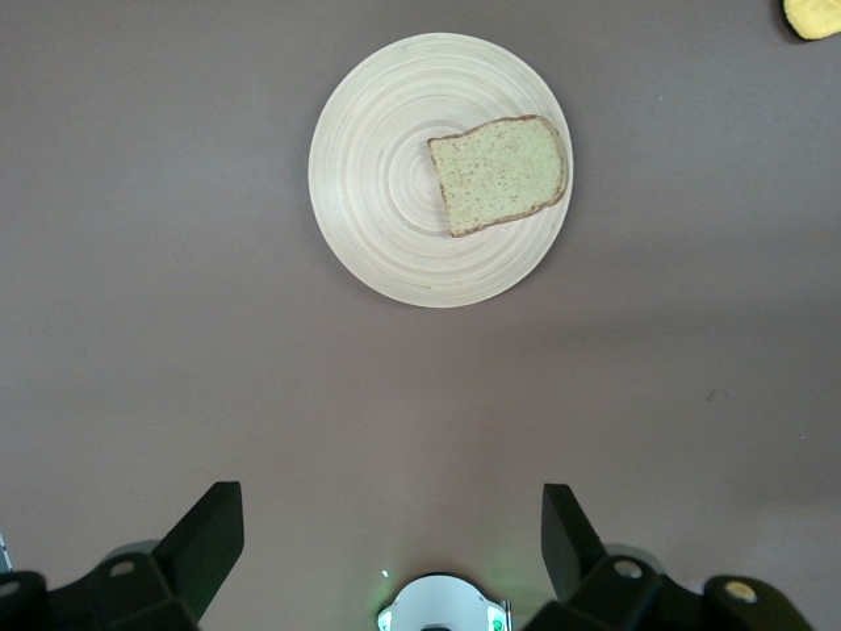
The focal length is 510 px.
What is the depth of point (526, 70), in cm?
55.6
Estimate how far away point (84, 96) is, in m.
0.610
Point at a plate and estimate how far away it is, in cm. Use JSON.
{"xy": [434, 84], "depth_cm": 57.4}
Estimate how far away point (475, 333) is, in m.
0.660
